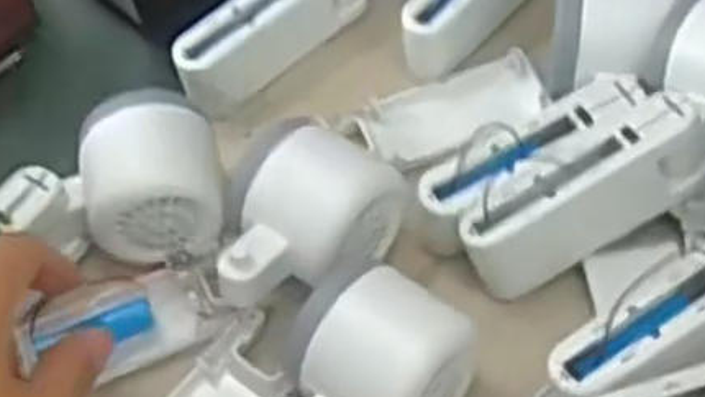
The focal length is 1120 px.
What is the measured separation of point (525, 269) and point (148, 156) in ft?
0.523

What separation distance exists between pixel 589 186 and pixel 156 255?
178 mm

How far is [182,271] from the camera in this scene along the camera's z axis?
0.466 m

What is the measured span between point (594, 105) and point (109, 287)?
217 millimetres

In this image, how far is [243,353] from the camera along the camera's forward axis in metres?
0.446

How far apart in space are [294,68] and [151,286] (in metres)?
0.141

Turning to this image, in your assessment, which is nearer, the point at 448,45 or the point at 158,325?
the point at 158,325

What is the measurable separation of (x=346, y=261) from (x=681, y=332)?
0.131 metres

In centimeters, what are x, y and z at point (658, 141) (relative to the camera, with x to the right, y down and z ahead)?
(11.8, -2.2, 43.6)

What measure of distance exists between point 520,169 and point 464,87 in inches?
3.48

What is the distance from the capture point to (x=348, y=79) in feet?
1.846

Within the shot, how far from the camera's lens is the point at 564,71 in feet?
1.598

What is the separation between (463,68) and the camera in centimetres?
53.1

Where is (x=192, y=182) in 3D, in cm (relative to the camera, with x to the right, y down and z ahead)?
(-6.6, -0.6, 46.2)

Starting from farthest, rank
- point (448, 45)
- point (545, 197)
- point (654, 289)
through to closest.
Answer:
point (448, 45), point (545, 197), point (654, 289)

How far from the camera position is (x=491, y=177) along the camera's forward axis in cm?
45.0

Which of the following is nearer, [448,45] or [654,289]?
[654,289]

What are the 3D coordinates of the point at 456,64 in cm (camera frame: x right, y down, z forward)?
(4.9, -6.3, 52.8)

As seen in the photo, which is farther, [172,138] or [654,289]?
[172,138]

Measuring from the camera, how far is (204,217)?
46.5 cm

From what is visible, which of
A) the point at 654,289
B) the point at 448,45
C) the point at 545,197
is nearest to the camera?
the point at 654,289

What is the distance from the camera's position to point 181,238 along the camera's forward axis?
0.465 meters

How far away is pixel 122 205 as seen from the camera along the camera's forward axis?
456mm
